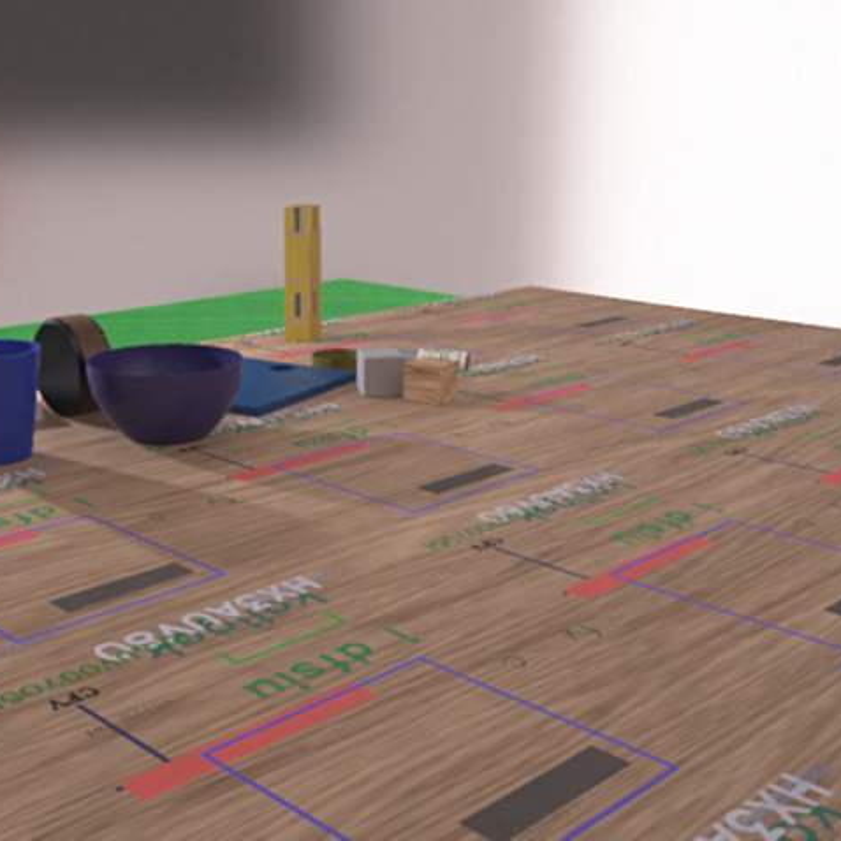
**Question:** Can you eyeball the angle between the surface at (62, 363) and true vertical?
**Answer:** 0°.

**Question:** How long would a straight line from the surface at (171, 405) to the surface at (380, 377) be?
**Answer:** 24.7 cm.

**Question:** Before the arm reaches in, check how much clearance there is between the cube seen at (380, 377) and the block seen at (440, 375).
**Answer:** 0.9 cm.

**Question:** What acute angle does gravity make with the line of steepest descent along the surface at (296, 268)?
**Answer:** 0°.

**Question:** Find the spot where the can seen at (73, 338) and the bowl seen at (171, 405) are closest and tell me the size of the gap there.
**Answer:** 0.6 cm.

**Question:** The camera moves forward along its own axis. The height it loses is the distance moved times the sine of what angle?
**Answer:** 15°.

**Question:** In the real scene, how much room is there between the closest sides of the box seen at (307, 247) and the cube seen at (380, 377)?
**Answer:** 21.8 cm.

